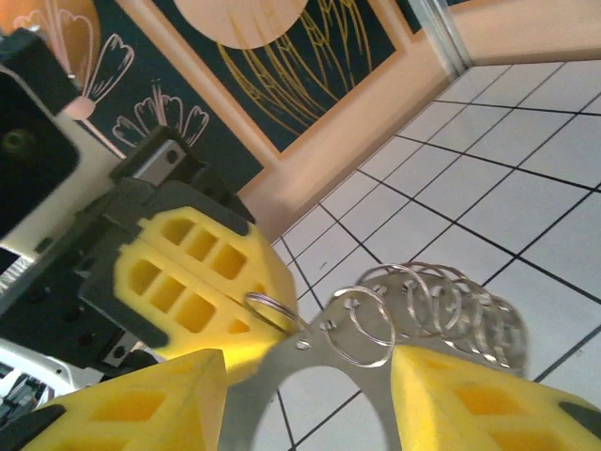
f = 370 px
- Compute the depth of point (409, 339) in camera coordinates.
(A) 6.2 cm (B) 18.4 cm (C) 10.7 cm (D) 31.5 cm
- (C) 10.7 cm
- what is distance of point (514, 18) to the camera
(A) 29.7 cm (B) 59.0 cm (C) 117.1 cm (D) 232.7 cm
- (B) 59.0 cm
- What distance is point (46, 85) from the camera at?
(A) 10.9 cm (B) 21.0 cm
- (A) 10.9 cm
